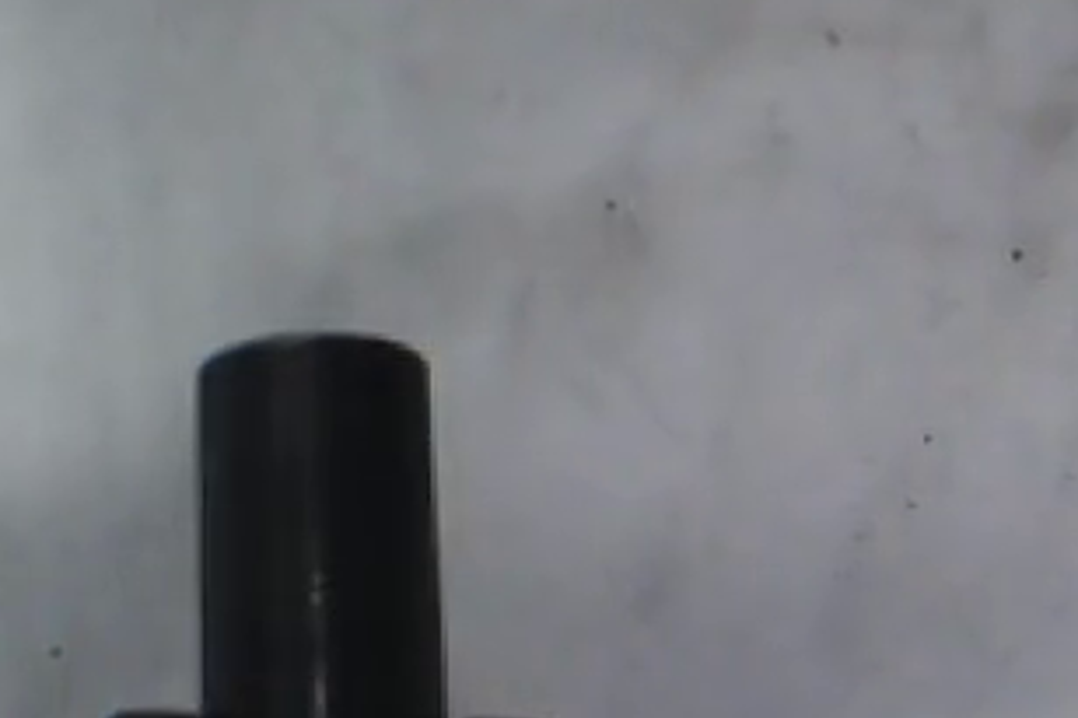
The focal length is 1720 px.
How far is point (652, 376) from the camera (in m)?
0.168
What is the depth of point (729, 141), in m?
0.167
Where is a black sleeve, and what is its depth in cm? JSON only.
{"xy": [323, 562], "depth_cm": 11.6}
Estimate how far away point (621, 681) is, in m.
0.171
